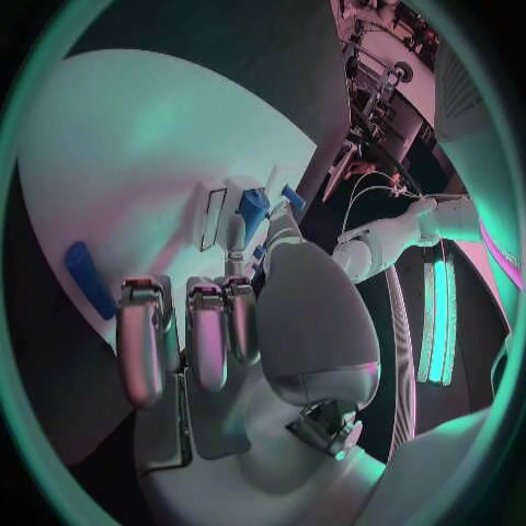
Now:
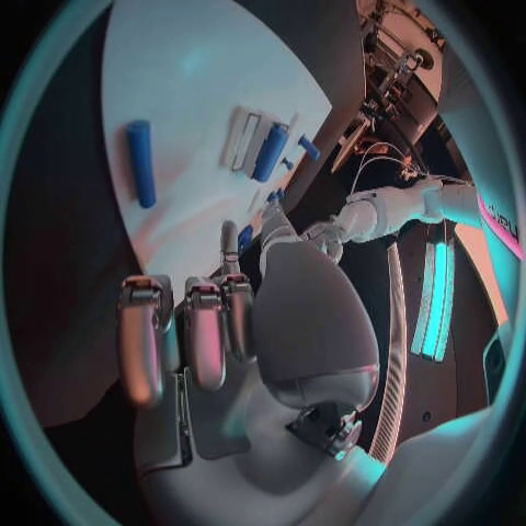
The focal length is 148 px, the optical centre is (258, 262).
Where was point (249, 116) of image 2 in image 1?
[211, 194]
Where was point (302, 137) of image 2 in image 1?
[286, 187]
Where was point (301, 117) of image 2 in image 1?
[282, 168]
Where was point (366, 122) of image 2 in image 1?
[353, 147]
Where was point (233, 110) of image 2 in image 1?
[194, 188]
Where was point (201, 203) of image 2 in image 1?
[174, 284]
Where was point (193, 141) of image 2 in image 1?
[149, 236]
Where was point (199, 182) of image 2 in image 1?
[167, 268]
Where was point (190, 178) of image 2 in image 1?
[155, 268]
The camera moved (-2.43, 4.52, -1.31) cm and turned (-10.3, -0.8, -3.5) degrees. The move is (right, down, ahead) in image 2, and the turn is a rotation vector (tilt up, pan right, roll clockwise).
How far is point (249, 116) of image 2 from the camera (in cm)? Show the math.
In image 1: (211, 194)
Lens distortion: too large to triangulate
Estimated depth ≈ 11.3 cm
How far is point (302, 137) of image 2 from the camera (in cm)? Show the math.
In image 1: (286, 187)
Lens distortion: too large to triangulate
Estimated depth ≈ 23.1 cm
